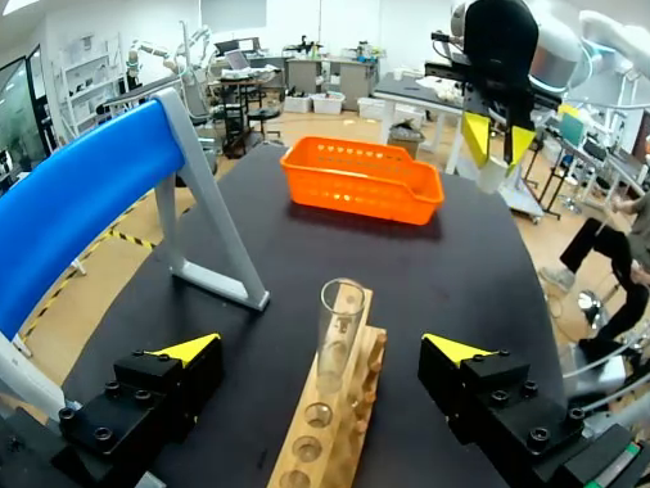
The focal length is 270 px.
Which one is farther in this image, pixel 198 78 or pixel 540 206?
pixel 198 78

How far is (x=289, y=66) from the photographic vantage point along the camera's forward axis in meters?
3.241

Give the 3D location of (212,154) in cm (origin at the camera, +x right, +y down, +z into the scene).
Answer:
(-69.7, -55.5, 153.3)

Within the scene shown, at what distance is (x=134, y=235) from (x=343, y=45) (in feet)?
15.100

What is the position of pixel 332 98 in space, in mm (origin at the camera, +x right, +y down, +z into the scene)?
(103, -1942, 3275)

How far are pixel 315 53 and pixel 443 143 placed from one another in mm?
2289

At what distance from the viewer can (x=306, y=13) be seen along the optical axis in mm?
3675

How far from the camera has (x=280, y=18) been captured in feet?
12.524

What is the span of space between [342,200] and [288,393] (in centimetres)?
33.6

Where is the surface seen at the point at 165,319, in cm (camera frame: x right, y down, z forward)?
(-22.0, 10.5, 32.0)

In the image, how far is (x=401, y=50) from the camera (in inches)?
150.78

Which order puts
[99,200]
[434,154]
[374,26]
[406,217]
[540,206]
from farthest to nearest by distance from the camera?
[374,26], [434,154], [540,206], [406,217], [99,200]

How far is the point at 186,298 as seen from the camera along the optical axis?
13.72 inches

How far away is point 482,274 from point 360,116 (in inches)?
138.16

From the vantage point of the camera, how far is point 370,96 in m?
3.557

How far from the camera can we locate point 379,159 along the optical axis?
0.555m

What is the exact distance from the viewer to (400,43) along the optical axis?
12.268ft

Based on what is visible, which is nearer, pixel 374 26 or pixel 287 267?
pixel 287 267

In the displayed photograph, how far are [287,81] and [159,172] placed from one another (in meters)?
4.081

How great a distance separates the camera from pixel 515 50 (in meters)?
0.146

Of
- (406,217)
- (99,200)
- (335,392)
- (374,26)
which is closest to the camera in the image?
(99,200)

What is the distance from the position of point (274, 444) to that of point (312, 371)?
109 millimetres

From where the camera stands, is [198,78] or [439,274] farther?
[198,78]
